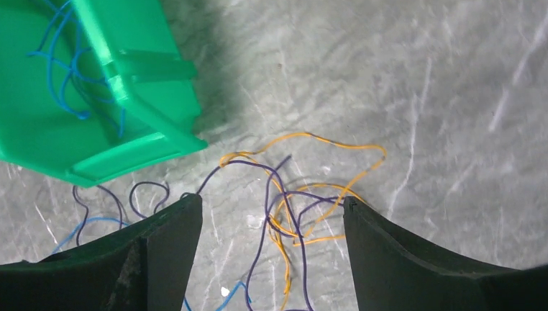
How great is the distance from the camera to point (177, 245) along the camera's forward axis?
0.373ft

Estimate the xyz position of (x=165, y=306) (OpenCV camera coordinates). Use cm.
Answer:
(-3.6, 5.0, 10.2)

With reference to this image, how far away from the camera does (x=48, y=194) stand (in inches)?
12.57

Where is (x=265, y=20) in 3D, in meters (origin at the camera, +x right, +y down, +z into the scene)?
(-0.005, -0.090, 0.210)

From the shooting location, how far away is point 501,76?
6.96 inches

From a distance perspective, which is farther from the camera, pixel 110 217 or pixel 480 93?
pixel 110 217

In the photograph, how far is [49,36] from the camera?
25.1 cm

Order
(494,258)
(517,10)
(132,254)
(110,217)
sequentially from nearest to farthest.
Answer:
(132,254) < (517,10) < (494,258) < (110,217)

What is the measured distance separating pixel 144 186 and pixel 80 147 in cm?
5.8

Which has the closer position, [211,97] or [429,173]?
[429,173]

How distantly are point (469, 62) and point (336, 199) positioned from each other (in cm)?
12.0

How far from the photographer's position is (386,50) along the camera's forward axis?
192 mm

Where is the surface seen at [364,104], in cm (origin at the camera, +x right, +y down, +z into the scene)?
(5.9, -3.3, 20.4)

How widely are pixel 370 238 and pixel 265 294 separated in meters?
0.196

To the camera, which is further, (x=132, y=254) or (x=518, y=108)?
(x=518, y=108)

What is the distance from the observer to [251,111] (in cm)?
23.0

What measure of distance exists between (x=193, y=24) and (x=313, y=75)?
0.095 metres

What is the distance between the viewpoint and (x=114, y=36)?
0.166 meters

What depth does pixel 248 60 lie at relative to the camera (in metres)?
0.221

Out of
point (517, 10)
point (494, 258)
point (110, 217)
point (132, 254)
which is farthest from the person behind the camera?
point (110, 217)

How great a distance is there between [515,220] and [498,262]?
0.032 m

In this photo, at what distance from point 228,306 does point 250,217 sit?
0.096 m

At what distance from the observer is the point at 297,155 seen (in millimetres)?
227
